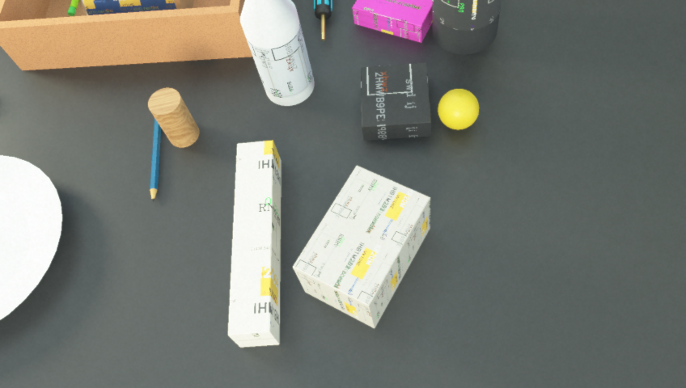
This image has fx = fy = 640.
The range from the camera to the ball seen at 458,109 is 66 centimeters.
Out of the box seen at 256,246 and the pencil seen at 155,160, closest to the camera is the box.
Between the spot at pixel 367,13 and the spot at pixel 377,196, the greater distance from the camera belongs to the spot at pixel 367,13.
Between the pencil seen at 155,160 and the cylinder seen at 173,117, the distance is 6 centimeters.
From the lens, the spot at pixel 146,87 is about 77 centimeters away.
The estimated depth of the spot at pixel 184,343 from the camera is 61 centimeters.
